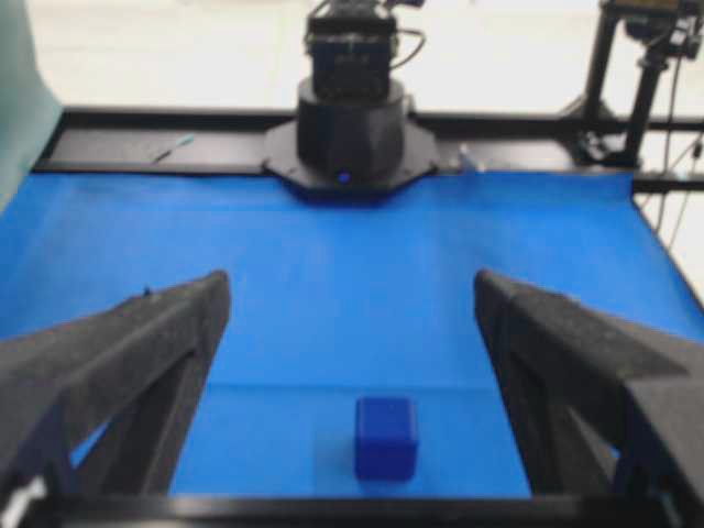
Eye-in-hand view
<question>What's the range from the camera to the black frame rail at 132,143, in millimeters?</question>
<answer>Around 866 millimeters.</answer>
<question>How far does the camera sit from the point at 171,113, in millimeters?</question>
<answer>About 912 millimeters from the camera.</answer>
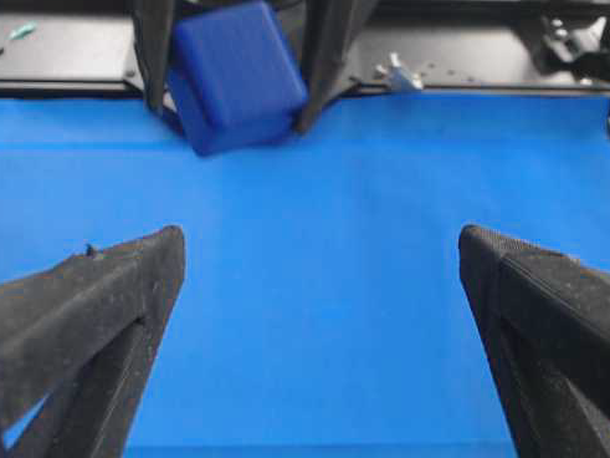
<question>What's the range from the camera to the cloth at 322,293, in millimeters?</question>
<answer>Around 522 millimeters.</answer>
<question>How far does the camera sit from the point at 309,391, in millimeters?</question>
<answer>About 467 millimeters from the camera.</answer>
